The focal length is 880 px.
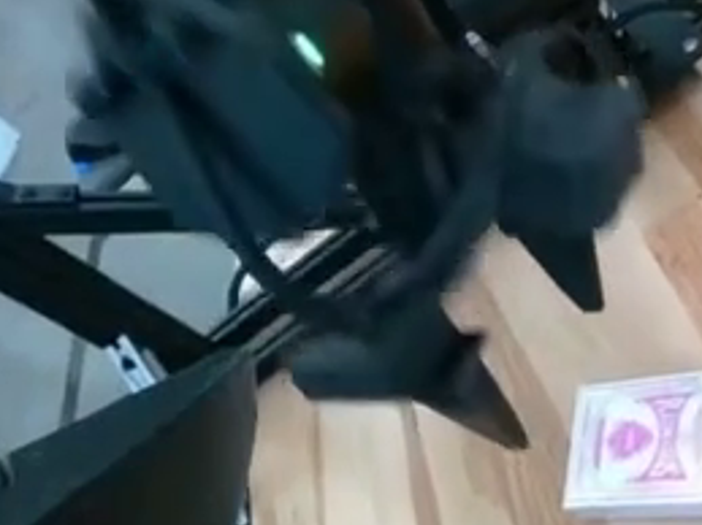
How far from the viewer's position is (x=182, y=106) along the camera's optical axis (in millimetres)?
238

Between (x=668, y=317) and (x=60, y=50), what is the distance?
4.386 metres

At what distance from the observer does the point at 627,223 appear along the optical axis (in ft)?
1.699

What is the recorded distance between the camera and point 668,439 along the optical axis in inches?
15.79

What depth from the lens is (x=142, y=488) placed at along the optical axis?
83mm

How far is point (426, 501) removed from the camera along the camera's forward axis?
51.1cm

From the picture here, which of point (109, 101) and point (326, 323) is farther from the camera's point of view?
point (326, 323)

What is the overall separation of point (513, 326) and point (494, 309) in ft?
0.076

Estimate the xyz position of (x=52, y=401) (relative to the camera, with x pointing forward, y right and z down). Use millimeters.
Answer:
(2842, -877, 418)

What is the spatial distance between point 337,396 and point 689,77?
0.370m

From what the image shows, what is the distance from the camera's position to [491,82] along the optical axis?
316 mm

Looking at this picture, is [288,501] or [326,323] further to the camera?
[288,501]

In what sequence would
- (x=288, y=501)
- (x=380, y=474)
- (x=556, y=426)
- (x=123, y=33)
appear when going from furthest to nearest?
(x=288, y=501)
(x=380, y=474)
(x=556, y=426)
(x=123, y=33)

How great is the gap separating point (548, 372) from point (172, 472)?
1.422 ft

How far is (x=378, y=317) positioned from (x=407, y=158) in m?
0.056

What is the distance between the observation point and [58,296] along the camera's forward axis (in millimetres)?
610

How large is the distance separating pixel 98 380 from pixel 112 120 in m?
2.580

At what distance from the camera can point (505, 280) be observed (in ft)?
1.857

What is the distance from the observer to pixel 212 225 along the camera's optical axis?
252 mm

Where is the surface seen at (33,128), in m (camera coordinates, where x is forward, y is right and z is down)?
(4.172, -1.378, -0.598)

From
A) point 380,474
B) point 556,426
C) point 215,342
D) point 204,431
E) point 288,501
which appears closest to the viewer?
point 204,431

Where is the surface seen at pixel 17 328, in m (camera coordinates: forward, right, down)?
(3.352, -1.154, 0.232)

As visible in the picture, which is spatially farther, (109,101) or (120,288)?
(120,288)
